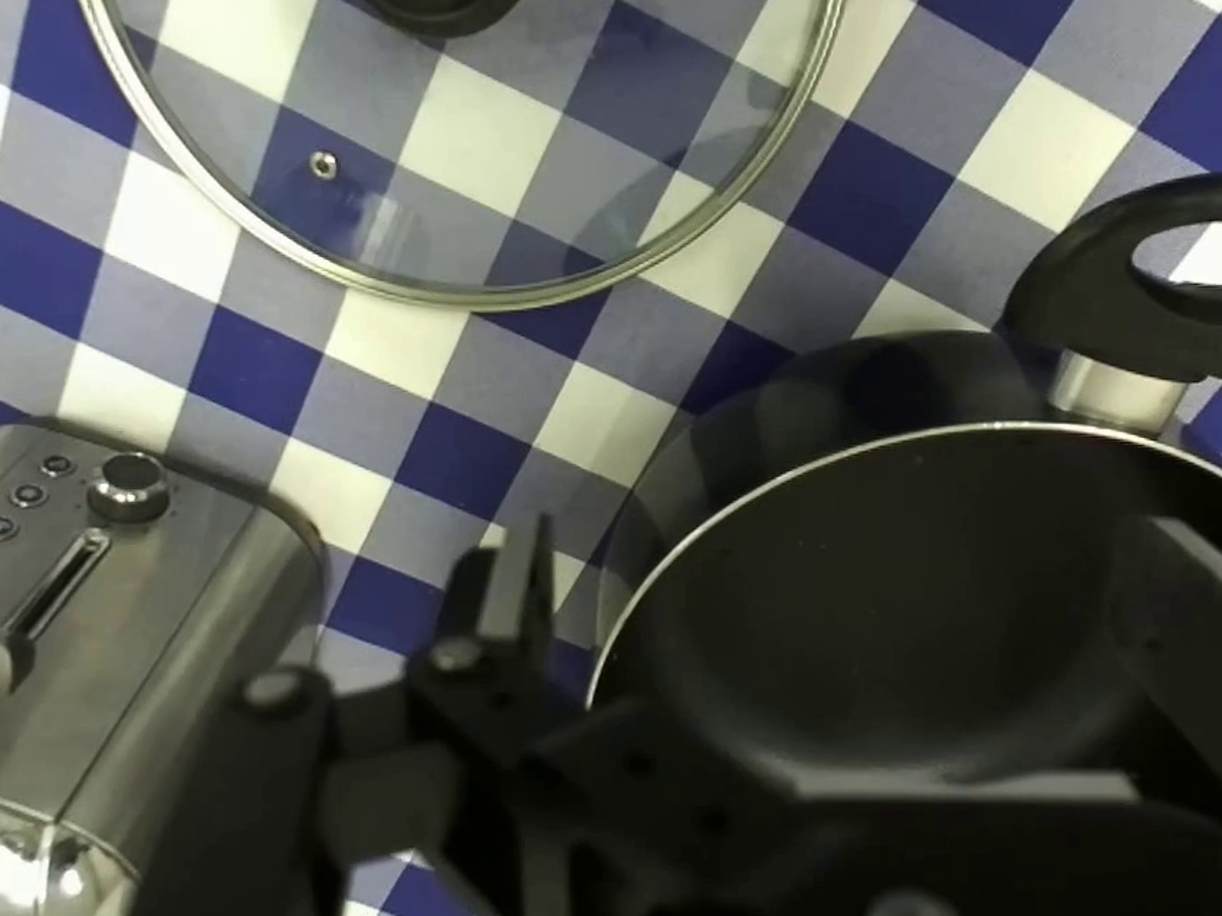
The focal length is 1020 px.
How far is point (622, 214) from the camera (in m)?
0.375
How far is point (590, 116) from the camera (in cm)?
36.1
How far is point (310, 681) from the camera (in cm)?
10.8
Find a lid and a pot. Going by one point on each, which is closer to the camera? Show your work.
Lid: pixel (477, 114), depth: about 36.2 cm
Pot: pixel (861, 549), depth: about 43.2 cm
Compare the depths: 36.2 < 43.2
Closer: lid
